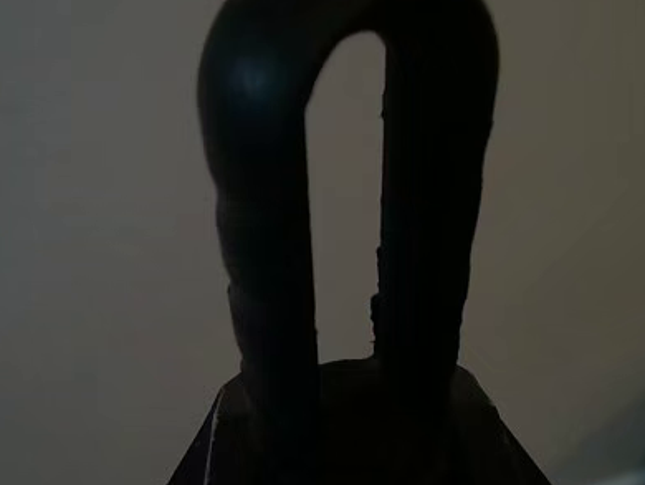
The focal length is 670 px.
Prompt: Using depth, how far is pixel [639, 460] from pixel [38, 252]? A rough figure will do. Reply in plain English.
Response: The 3D distance between pixel [639, 460] and pixel [38, 252] comes to 20 inches.

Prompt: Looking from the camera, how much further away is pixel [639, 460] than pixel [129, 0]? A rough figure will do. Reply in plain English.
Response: Along the optical axis, pixel [639, 460] is offset behind pixel [129, 0] by 10 inches.

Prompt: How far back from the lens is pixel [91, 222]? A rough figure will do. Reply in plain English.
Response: The estimated depth of pixel [91, 222] from the camera is 16 inches.

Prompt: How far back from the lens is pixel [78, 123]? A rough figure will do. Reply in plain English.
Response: The distance between the camera and pixel [78, 123] comes out to 14 inches.

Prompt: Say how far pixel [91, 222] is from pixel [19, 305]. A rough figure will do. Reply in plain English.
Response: The direct distance between pixel [91, 222] and pixel [19, 305] works out to 3 inches.

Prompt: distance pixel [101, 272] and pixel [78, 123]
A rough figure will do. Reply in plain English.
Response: Taking depth into account, pixel [101, 272] and pixel [78, 123] are 4 inches apart.

